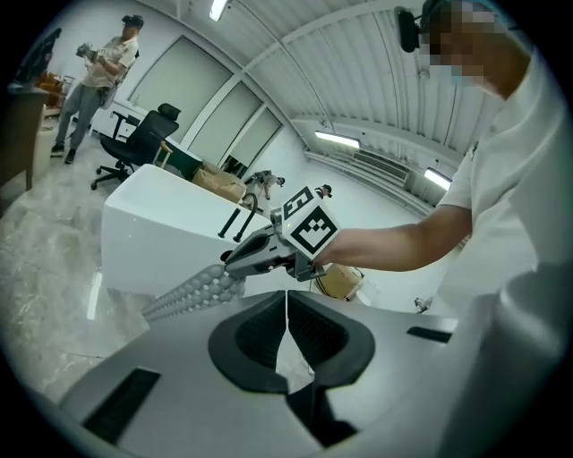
The range from the camera to the mat at pixel column 192, row 289 is 0.21 meters.
In this image, the depth of the spot at pixel column 363, row 196 is roughly 3.08 meters.
When the spot at pixel column 290, row 156 and the spot at pixel column 337, row 137 are compared by camera distance, the farther is the spot at pixel column 290, row 156.
From the viewpoint of this photo, the spot at pixel column 323, row 286 is 2.33 meters away.
The depth at the spot at pixel column 303, row 114 is 2.85 meters.
The segment joining the mat at pixel column 192, row 289 and the spot at pixel column 323, row 286 has a length of 2.50 meters.
Of the spot at pixel column 231, row 283 and the spot at pixel column 276, row 148, the one farther from the camera is the spot at pixel column 276, row 148.
